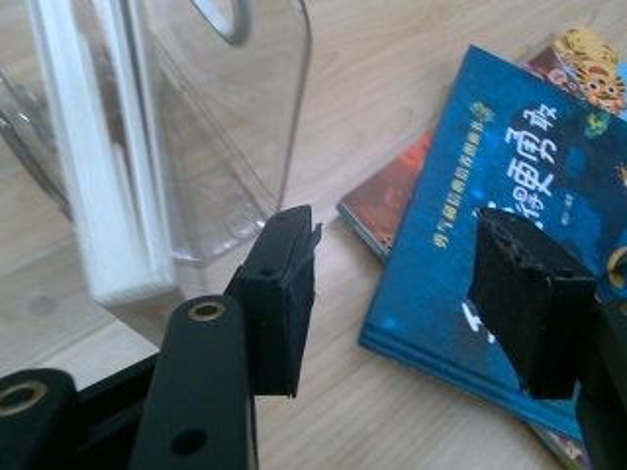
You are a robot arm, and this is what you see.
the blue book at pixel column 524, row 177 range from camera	24.6 centimetres
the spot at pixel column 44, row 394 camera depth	6.0 centimetres
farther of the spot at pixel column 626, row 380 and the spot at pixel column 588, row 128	The spot at pixel column 588, row 128
